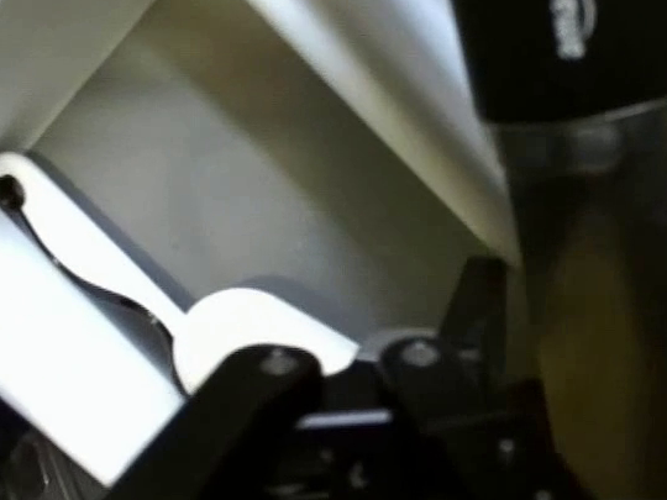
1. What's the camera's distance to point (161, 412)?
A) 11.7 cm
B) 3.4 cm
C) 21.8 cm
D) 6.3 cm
C
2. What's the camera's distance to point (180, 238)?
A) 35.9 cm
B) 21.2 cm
B
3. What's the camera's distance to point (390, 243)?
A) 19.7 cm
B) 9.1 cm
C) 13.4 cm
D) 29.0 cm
A
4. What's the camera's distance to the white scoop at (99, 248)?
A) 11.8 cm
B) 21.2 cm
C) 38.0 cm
B
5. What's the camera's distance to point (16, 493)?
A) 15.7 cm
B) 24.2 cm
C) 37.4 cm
B
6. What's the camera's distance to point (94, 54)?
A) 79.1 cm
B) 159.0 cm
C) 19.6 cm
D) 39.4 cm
C
